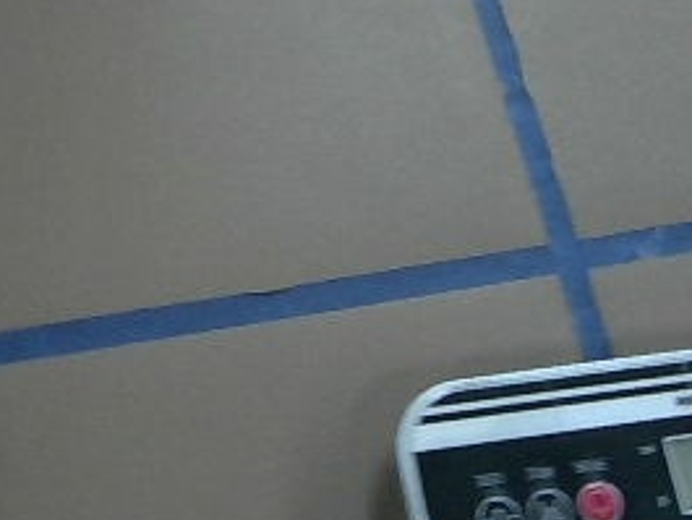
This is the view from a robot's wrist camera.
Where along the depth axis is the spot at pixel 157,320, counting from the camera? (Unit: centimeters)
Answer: It's roughly 36.5 centimeters from the lens.
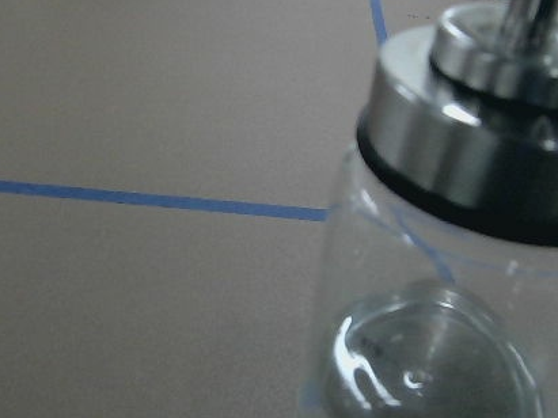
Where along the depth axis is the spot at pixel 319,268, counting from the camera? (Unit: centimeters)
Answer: It's roughly 30.8 centimeters from the lens.
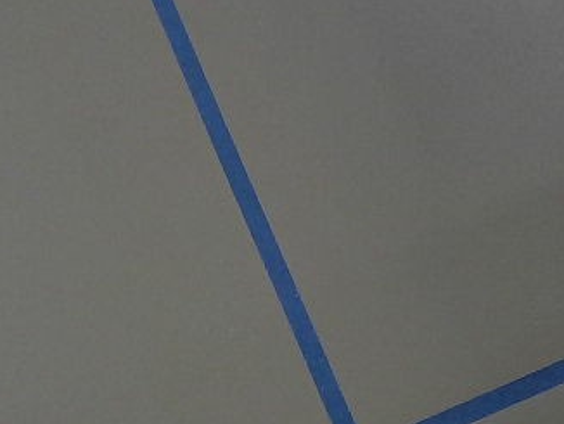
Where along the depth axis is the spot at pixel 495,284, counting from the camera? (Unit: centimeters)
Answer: It's roughly 38.1 centimeters from the lens.
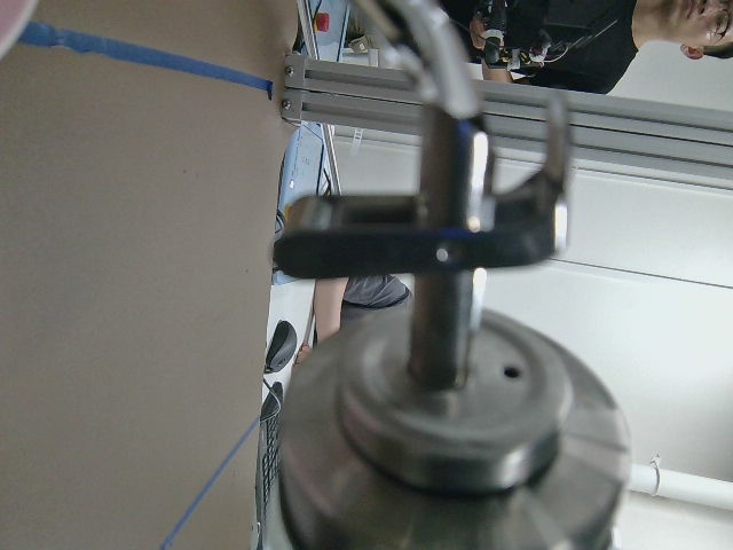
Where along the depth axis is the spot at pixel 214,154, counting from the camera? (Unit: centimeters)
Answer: It's roughly 43.3 centimeters from the lens.
